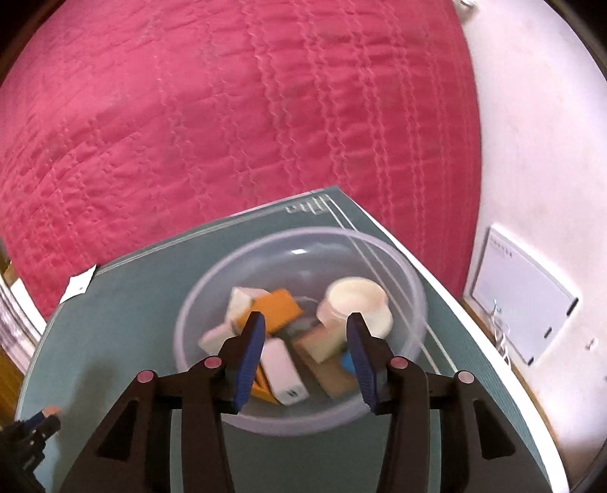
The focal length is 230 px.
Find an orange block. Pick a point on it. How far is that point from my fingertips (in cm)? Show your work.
Where the fingertips would meet: pixel (306, 321), depth ~ 12.9 cm
Orange block: pixel (279, 307), depth ~ 19.9 cm
Ahead = object depth - fingertip depth = 19.9 - 12.9 = 7.0 cm
Right of the fingertips ~ -2.3 cm
Down from the fingertips ~ 0.7 cm
Total distance = sqrt(ahead**2 + right**2 + down**2) = sqrt(7.0**2 + (-2.3)**2 + 0.7**2) = 7.4 cm
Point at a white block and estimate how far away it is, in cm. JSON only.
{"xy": [287, 387], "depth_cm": 13.5}
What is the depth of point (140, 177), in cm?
38.8
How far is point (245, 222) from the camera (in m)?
0.42
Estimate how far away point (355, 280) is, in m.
0.20
